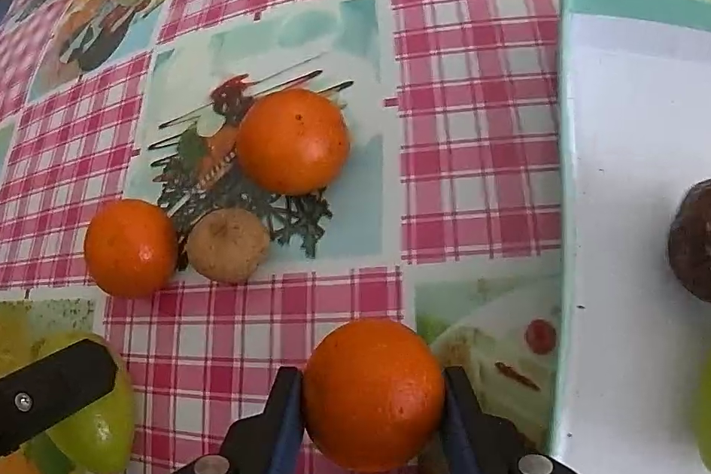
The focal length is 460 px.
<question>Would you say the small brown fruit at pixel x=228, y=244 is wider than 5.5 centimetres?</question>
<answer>No.</answer>
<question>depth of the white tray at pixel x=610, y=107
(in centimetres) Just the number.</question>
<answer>13</answer>
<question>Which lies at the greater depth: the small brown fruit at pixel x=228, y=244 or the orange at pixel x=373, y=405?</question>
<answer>small brown fruit</answer>
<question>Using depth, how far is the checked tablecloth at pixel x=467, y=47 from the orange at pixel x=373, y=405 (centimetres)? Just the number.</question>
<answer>13</answer>
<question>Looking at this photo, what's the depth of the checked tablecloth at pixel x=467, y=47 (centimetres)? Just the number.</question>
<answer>16</answer>
